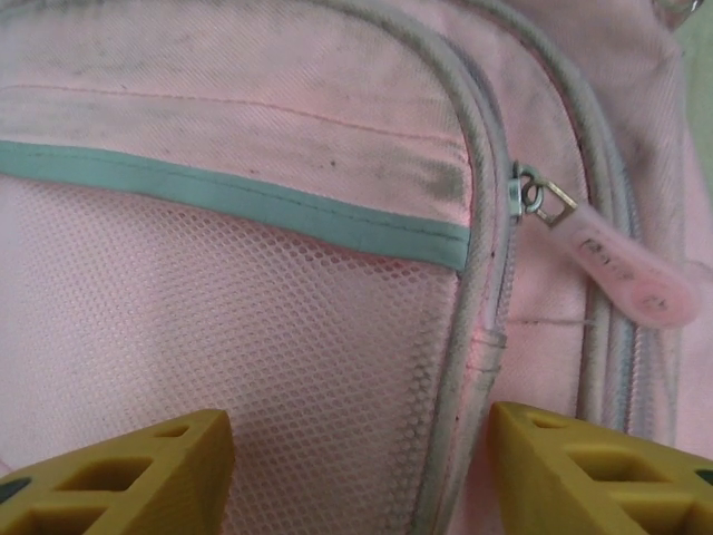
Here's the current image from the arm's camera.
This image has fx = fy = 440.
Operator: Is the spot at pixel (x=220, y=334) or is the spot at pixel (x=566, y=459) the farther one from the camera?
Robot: spot at pixel (x=220, y=334)
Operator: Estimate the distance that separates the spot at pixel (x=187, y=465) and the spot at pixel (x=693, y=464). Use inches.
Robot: 3.1
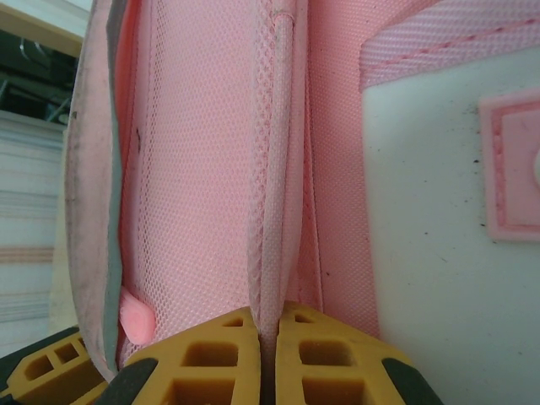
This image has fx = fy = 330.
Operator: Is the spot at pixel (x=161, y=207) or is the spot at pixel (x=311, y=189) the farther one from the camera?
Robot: spot at pixel (x=161, y=207)
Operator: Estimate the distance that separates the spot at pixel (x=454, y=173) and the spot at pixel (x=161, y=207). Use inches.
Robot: 3.9
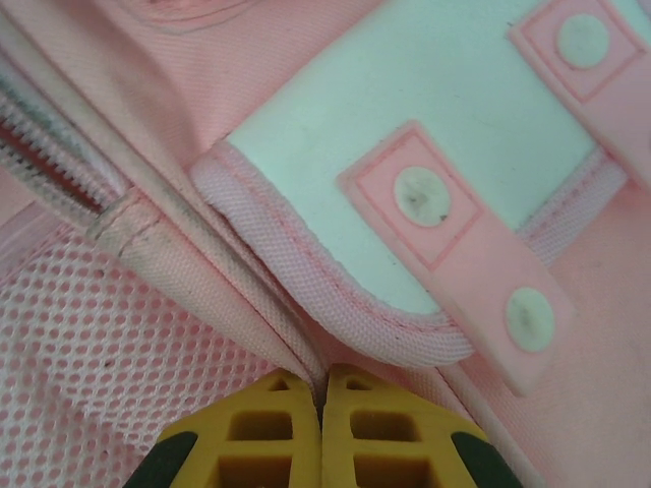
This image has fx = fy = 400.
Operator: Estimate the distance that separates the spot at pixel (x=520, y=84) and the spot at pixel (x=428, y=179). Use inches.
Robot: 1.3
